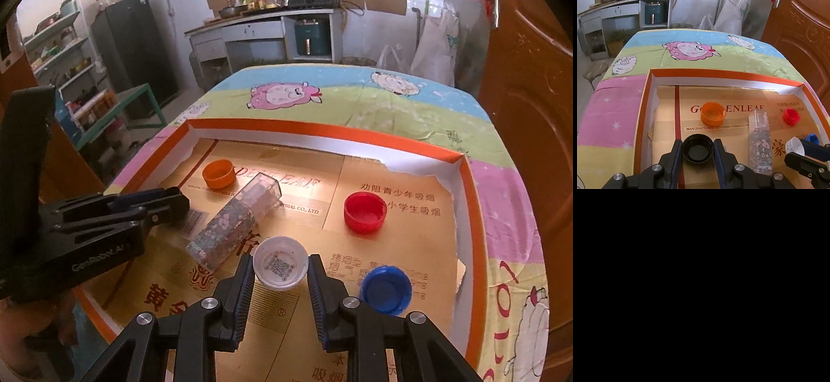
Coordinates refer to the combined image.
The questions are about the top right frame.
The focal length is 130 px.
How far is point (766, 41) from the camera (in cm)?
75.8
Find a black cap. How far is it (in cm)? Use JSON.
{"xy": [698, 150], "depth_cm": 12.7}
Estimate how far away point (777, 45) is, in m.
0.667
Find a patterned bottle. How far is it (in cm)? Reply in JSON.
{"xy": [760, 141], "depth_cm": 12.3}
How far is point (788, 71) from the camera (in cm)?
30.8
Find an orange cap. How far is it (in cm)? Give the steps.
Position in the image: (713, 114)
Edges: (712, 127), (714, 101)
Apparent size = sqrt((714 - 712)^2 + (127 - 101)^2) = 26 px
True size ≈ 3.2 cm
Depth = focal length * true size / apparent size = 130 * 3.2 / 26 = 16.0 cm
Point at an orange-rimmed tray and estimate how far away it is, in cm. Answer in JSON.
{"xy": [721, 74], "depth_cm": 18.2}
